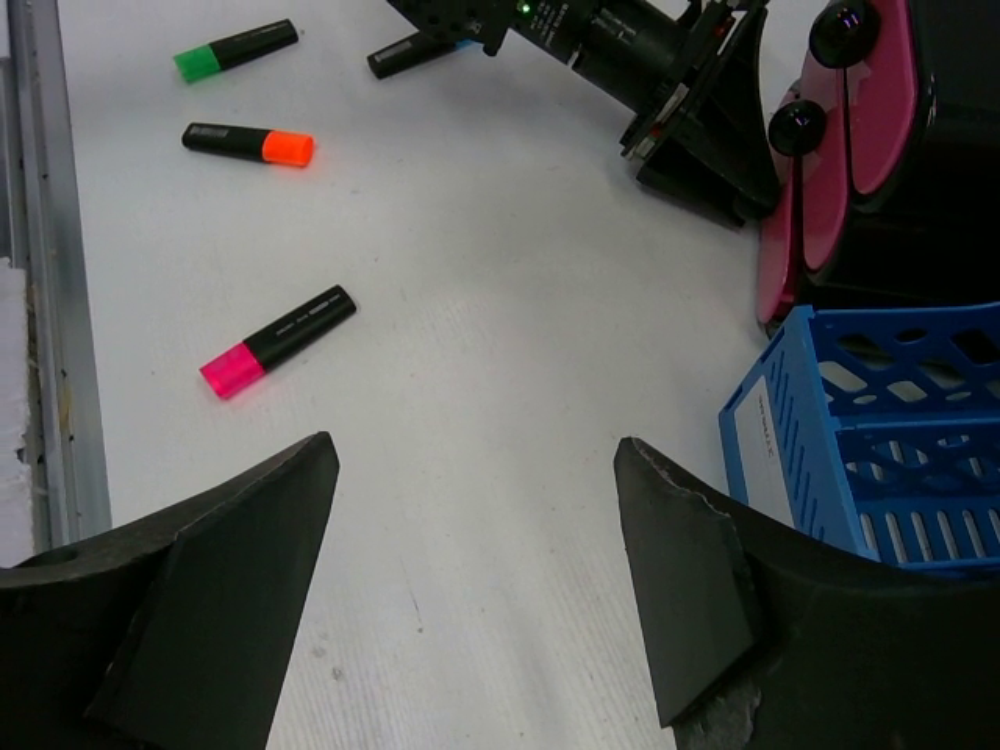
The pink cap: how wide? Probably around 30 mm.
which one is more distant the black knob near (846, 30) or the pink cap The pink cap lies farther out.
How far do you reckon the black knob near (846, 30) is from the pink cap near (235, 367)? Roughly 379 mm in a straight line.
